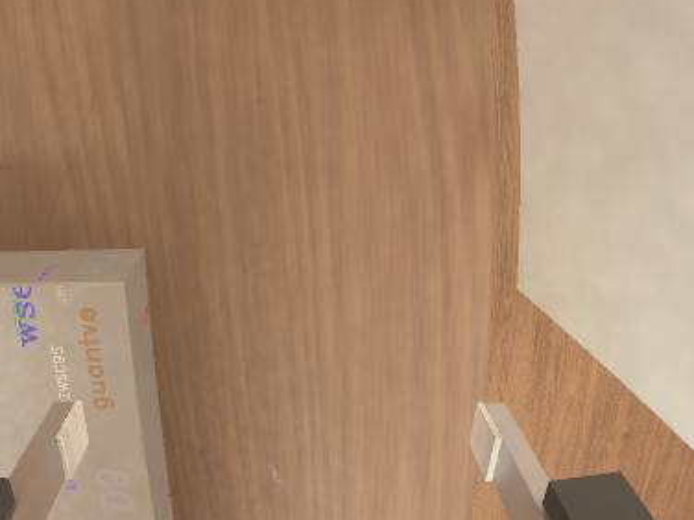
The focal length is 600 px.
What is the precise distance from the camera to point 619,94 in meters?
0.633

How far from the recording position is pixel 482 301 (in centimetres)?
18.3

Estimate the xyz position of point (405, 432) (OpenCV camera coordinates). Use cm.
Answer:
(2.0, 5.7, 19.3)

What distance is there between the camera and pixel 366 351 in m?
0.182

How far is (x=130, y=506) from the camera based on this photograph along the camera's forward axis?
153 mm

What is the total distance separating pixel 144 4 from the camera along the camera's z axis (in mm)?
142

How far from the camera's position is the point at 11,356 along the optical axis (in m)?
0.135

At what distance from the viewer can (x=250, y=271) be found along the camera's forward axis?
0.169 meters

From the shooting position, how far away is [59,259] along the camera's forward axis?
0.150m

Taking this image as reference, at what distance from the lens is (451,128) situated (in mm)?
165
